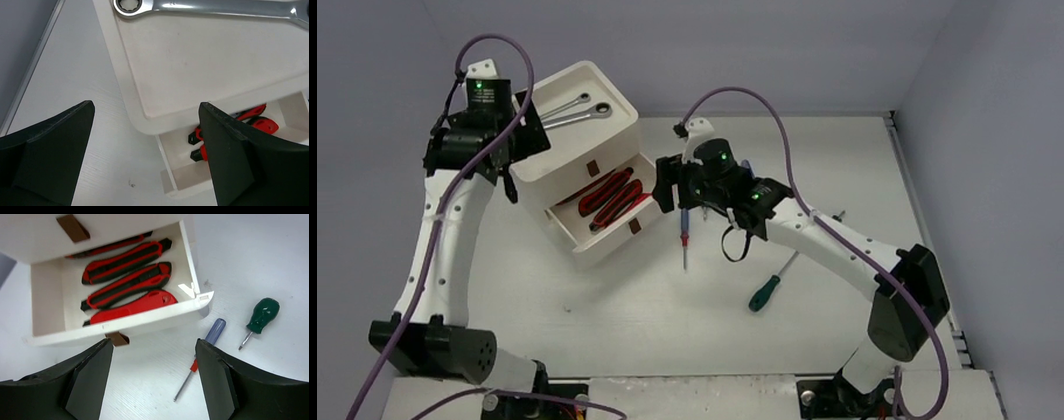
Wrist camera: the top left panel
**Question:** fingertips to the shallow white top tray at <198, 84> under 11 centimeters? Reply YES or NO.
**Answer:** YES

